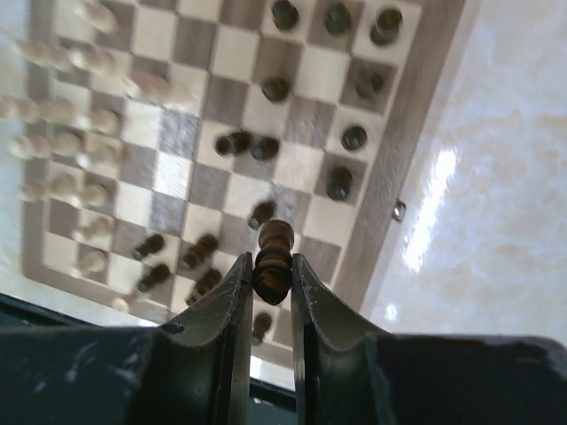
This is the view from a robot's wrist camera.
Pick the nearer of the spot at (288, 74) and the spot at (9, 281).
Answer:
The spot at (288, 74) is the nearer one.
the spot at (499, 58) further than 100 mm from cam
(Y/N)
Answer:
Y
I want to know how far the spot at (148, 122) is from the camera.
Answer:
The camera is 248 mm from the spot at (148, 122).
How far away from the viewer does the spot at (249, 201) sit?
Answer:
250 mm.
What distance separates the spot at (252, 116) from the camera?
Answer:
234 mm from the camera.
